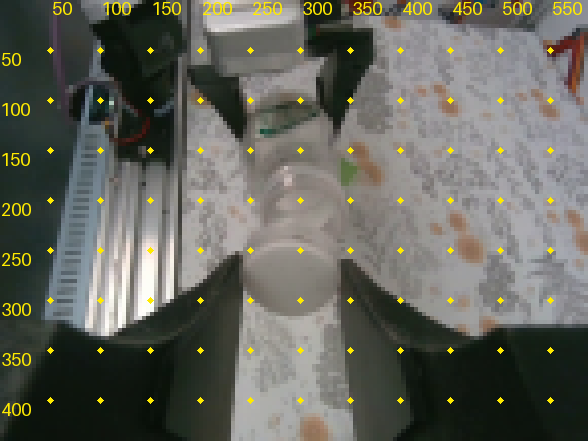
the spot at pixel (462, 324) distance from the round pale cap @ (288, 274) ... 38.4 centimeters
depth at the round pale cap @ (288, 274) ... 13.8 centimeters
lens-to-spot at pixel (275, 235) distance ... 13.7 centimeters
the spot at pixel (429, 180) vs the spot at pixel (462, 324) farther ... The spot at pixel (429, 180)
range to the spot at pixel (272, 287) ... 14.1 centimeters
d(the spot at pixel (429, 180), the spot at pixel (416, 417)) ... 51.4 centimeters
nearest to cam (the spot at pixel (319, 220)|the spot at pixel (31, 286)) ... The spot at pixel (319, 220)
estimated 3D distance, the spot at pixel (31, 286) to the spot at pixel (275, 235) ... 37.1 centimeters
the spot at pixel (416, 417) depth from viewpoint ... 6.1 centimeters
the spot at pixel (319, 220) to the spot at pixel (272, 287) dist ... 4.1 centimeters
